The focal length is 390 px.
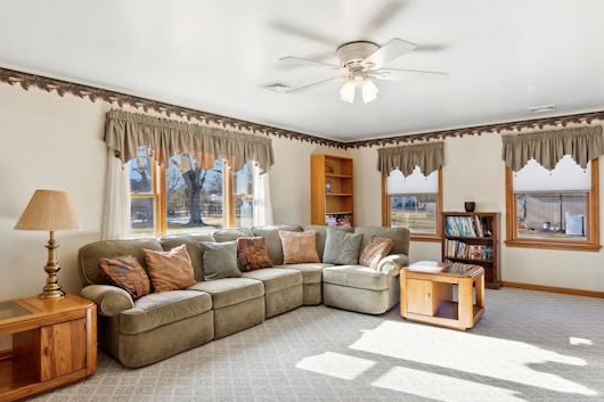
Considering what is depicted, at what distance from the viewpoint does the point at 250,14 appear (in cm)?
240

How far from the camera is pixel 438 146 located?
19.9 ft

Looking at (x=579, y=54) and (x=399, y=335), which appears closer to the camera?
(x=579, y=54)

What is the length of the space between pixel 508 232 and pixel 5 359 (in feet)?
19.3

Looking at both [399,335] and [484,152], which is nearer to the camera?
[399,335]

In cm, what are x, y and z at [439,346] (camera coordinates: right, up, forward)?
(118, -126, 332)

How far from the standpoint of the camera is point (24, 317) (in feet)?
8.46

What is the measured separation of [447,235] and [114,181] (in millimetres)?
4535

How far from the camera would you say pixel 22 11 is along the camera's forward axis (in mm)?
2352

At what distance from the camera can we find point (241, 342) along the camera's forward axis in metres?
3.51

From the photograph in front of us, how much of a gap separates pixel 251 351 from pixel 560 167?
15.3 ft

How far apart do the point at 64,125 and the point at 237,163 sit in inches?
80.8

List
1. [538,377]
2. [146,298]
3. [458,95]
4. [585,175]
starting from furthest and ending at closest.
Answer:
[585,175] → [458,95] → [146,298] → [538,377]

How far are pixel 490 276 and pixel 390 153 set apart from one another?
8.10 ft

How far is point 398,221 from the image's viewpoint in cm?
665

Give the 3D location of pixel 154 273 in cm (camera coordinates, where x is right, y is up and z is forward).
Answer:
(-136, -67, 359)

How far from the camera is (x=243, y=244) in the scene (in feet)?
15.0

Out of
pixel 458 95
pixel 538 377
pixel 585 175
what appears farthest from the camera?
pixel 585 175

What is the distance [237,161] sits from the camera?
5.12 meters

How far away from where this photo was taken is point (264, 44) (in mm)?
2851

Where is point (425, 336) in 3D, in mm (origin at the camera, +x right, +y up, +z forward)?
(1146, -1257, 3571)

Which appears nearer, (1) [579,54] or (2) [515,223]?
(1) [579,54]

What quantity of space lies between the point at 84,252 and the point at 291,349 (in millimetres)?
2013
